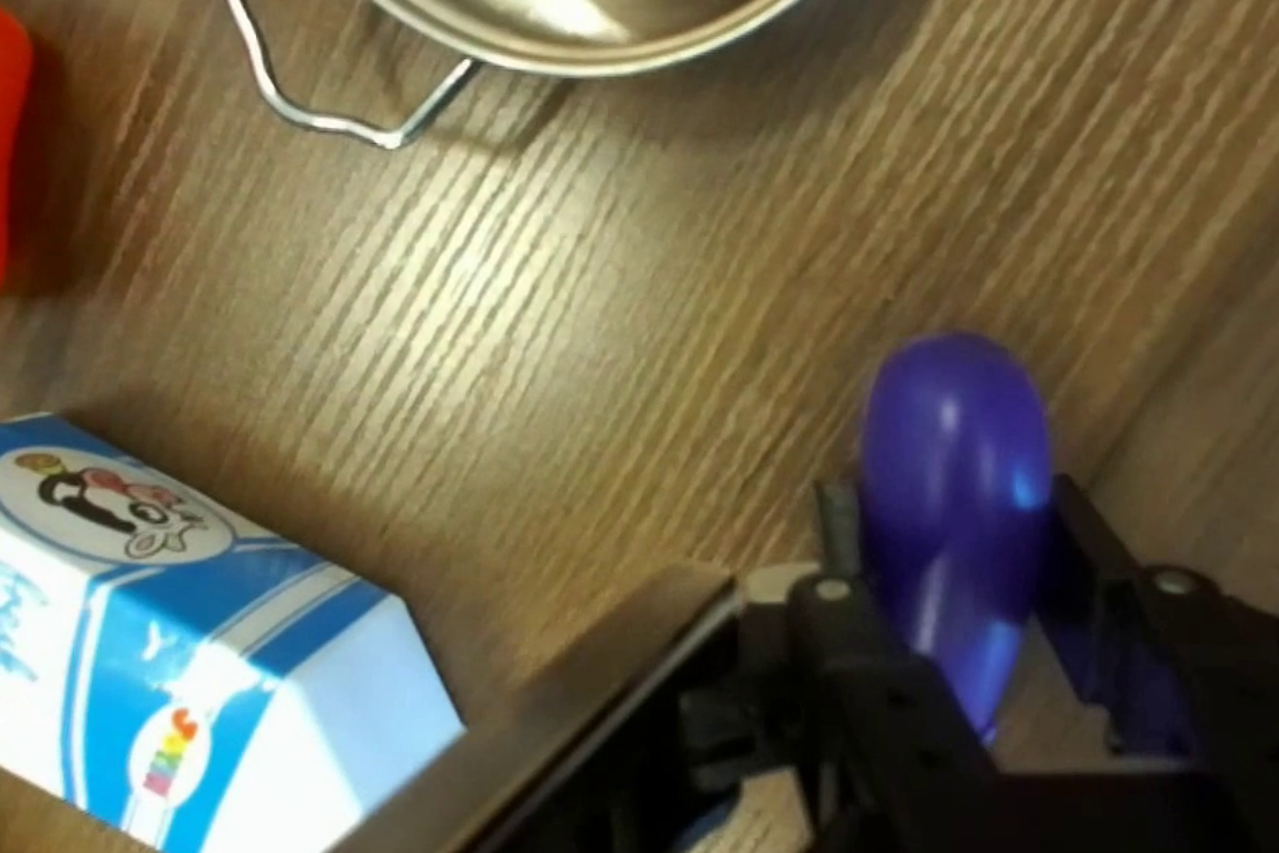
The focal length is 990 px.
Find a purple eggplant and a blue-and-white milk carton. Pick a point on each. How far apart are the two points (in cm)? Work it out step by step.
Purple eggplant: at (953, 426), depth ≈ 14.7 cm
Blue-and-white milk carton: at (148, 640), depth ≈ 15.3 cm
Offset in the image plane ≈ 12.7 cm
Depth offset = 15.3 − 14.7 = 0.6 cm
Straight-line distance = √(offset in the image plane² + depth offset²) = √(12.7² + 0.6²) = 12.7 cm
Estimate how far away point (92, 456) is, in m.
0.18
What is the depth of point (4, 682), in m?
0.16
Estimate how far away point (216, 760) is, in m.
0.16
